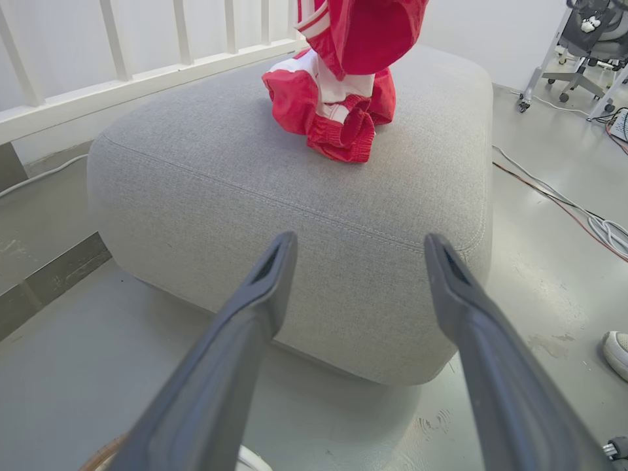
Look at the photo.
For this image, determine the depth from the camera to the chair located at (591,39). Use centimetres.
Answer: 172.2
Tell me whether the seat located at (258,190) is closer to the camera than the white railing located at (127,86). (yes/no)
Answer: yes
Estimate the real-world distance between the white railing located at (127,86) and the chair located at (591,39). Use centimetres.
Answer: 252.8
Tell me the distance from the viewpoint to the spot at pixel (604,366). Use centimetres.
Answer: 57.2
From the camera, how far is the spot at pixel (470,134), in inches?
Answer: 19.5
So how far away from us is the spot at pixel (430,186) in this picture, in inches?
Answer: 14.0
